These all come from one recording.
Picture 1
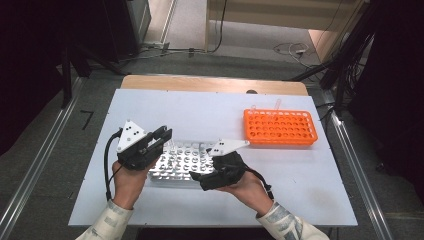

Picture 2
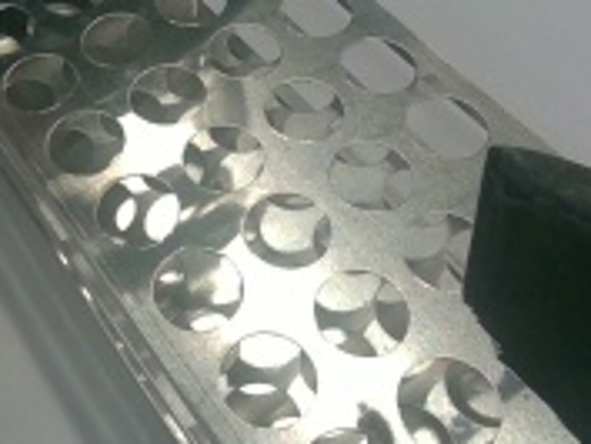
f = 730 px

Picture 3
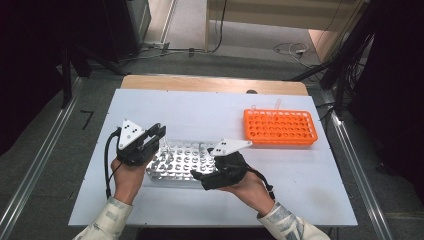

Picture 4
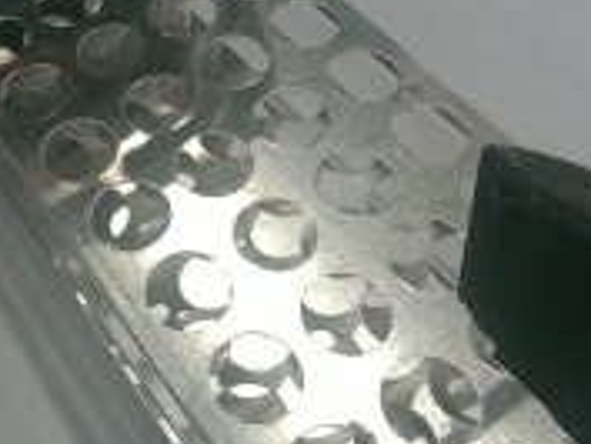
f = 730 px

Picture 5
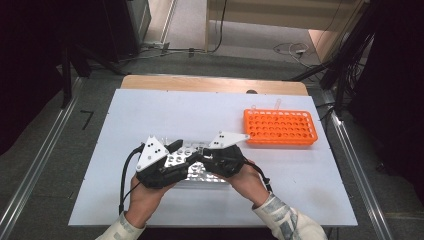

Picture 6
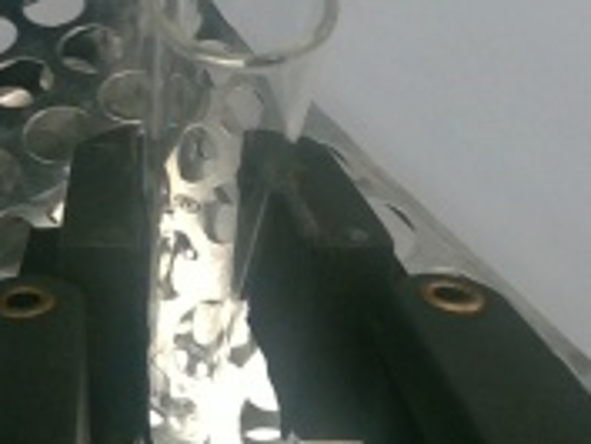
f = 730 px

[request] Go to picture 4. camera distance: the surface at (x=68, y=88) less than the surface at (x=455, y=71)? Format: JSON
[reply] {"estimate": true}
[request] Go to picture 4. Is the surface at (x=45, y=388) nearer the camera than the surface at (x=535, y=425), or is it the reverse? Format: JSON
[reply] {"estimate": "surface at (x=535, y=425)"}
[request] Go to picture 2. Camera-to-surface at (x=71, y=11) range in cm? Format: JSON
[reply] {"estimate_cm": 18.5}
